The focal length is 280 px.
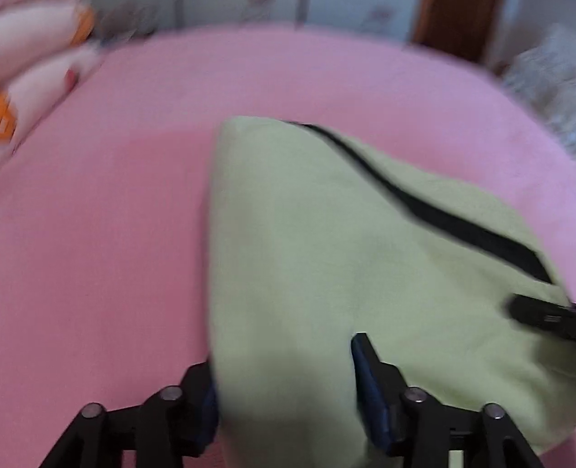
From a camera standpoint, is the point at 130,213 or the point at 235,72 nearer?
the point at 130,213

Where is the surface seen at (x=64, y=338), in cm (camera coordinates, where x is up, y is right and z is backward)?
(-9.8, -23.2, -20.4)

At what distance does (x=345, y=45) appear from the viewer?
29.97 inches

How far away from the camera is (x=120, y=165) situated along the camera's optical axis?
0.362 metres

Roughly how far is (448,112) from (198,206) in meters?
0.572

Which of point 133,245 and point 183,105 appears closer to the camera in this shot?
point 133,245

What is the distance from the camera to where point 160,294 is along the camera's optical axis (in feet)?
0.798

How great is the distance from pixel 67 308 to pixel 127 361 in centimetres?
10.3

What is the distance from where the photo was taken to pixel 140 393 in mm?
185

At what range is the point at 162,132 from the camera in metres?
0.411

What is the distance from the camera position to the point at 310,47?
0.712 m

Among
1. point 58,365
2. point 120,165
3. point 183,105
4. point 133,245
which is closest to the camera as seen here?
point 58,365

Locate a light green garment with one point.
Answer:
(312, 234)

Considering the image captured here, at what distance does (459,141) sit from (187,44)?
89.5 centimetres

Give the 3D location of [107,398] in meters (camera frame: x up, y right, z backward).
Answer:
(-0.140, -0.163, -0.177)

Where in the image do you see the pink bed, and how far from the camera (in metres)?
(61, 257), 0.260 metres

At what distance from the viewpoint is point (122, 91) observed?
1.789ft

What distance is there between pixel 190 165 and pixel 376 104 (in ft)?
1.208

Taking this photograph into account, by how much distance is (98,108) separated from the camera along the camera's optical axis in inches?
19.66
